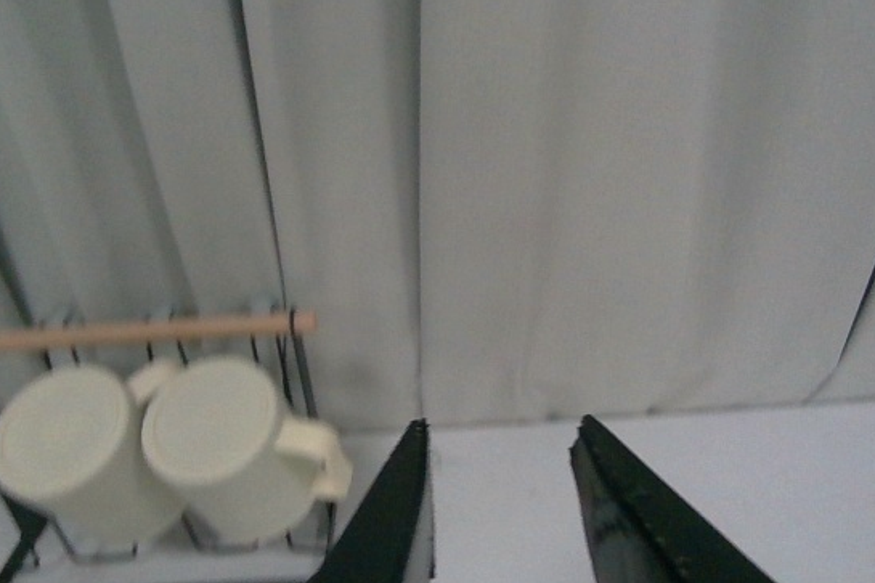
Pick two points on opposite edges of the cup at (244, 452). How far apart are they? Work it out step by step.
Actual span ≈ 11.5 cm
Opposite edges: (171, 379), (305, 513)
Apparent span = √((305 − 171)² + (513 − 379)²) = 190 px
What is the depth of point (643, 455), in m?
0.52
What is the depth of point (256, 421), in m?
0.34
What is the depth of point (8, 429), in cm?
33.7
